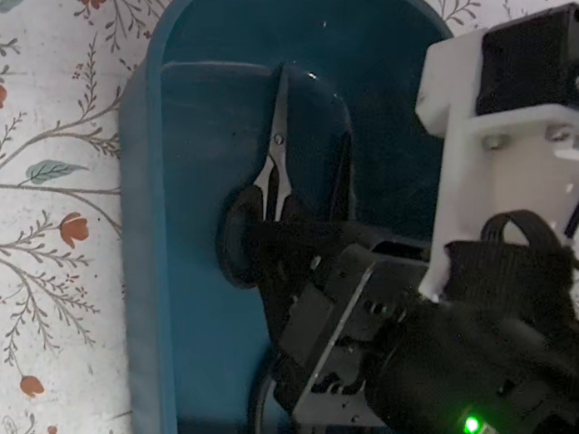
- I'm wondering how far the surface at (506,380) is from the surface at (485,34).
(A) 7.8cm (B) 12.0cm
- B
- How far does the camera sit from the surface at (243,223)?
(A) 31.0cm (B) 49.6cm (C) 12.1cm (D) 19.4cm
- A
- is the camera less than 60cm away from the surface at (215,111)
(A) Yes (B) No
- A
